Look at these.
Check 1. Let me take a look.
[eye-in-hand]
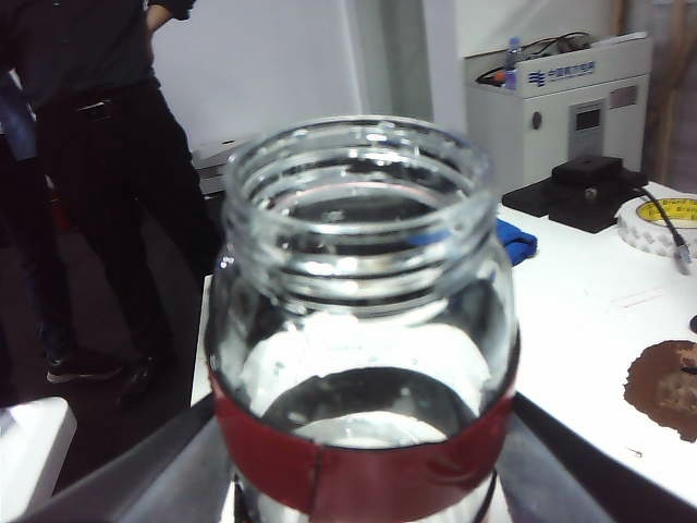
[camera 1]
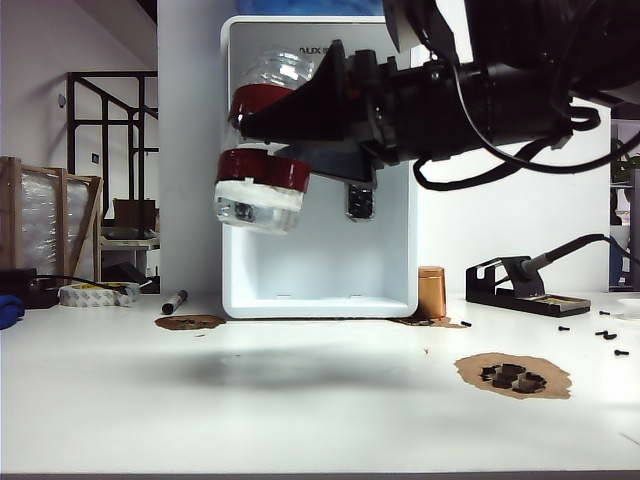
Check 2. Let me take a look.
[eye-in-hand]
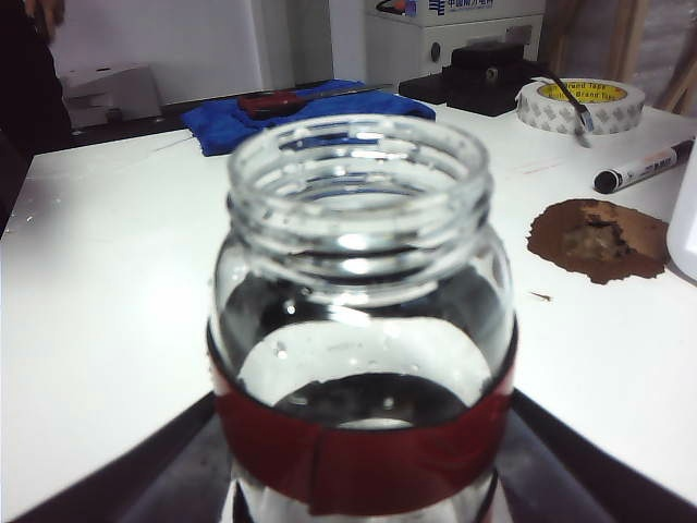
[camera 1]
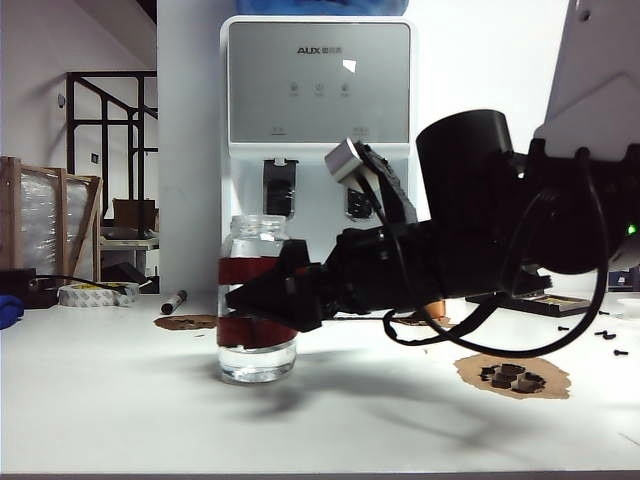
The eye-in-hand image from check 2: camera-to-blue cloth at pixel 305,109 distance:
51.8 cm.
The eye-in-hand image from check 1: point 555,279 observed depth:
51.3 cm.
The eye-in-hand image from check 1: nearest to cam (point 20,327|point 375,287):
Point 375,287.
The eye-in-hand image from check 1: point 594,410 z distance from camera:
34.9 cm.
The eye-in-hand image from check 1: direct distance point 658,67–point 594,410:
192.3 cm.
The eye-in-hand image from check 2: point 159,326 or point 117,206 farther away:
Point 117,206.
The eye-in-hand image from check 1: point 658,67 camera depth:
181.5 cm.
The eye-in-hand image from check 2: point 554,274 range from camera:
28.0 cm.
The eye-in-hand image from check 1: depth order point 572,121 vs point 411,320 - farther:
Point 572,121.
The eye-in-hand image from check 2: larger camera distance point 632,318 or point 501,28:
Point 501,28.
